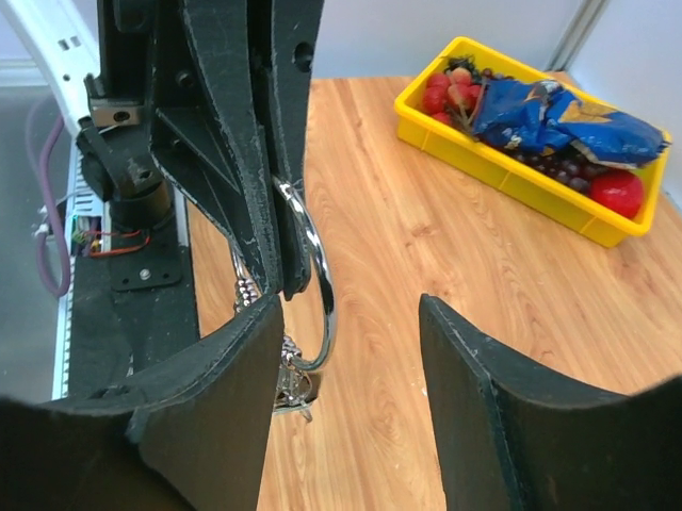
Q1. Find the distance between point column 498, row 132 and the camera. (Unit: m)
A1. about 0.595 m

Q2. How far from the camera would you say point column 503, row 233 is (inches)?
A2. about 23.8 in

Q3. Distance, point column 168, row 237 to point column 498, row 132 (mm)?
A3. about 433 mm

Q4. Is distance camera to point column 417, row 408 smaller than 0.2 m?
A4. nope

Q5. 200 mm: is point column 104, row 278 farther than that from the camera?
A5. yep

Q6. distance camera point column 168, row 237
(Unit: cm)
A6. about 52.3 cm

